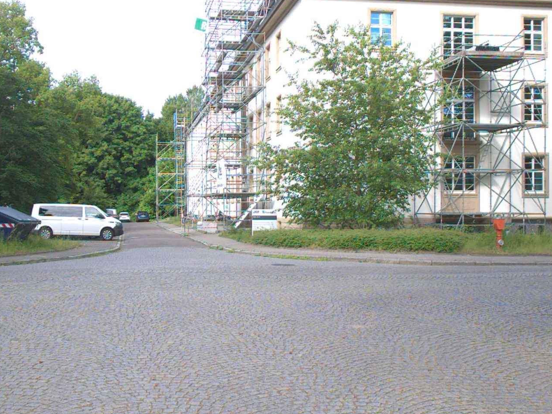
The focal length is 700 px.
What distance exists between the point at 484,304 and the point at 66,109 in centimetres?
6427

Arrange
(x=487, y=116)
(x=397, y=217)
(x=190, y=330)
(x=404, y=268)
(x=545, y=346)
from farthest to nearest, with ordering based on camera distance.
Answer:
(x=487, y=116) > (x=397, y=217) > (x=404, y=268) > (x=190, y=330) > (x=545, y=346)

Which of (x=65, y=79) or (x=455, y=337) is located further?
(x=65, y=79)

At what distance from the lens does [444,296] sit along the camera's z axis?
12.9 meters

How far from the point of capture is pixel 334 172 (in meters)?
29.1

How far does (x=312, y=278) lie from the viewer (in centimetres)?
1607

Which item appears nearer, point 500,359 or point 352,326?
point 500,359

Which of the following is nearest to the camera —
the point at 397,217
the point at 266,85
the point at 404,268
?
the point at 404,268

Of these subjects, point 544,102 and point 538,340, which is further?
point 544,102

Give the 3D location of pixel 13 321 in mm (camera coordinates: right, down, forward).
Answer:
(-3748, 1557, 9821)

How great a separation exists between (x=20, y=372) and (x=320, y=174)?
76.2 feet

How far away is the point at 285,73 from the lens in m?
38.8

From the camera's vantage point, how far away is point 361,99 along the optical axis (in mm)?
29429

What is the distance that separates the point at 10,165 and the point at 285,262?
126ft

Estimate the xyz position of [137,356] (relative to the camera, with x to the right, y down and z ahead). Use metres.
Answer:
(-1.48, 1.52, 7.40)

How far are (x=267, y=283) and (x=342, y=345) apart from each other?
700 cm

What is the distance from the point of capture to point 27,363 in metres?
7.06

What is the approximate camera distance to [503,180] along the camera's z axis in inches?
1470

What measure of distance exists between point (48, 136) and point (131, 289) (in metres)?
44.5

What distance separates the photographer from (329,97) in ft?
97.2

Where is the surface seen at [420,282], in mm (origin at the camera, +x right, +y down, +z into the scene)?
(3106, 1557, 15307)

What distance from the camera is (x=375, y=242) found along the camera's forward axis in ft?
83.7

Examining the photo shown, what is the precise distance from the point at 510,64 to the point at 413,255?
15.3 meters
